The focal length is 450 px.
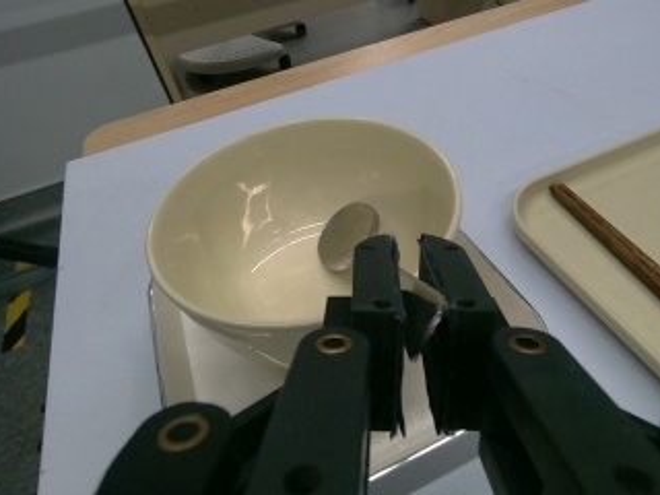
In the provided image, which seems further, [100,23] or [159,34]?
[159,34]

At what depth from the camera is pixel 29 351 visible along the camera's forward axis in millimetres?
1071

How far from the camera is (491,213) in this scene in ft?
0.811

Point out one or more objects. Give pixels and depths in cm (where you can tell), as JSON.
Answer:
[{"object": "spoon", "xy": [349, 236]}, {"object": "bowl", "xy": [262, 221], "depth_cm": 22.8}]

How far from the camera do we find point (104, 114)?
1.280 m

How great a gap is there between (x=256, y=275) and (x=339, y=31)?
2.036 metres

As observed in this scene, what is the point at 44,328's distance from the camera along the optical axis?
1.109 meters

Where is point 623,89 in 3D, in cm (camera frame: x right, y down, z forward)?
(21.6, -11.6, 31.3)

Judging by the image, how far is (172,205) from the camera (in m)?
0.190

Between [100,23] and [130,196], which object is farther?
[100,23]

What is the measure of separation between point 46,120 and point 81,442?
129.7 centimetres

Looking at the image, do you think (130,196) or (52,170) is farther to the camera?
(52,170)

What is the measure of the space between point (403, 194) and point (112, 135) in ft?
1.100

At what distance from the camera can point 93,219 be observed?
0.302 m

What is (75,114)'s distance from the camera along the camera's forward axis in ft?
4.112

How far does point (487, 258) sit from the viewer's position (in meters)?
0.203

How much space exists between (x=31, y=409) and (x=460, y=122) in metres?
1.048

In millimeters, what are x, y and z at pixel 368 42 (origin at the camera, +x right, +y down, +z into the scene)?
(164, -866, 1877)
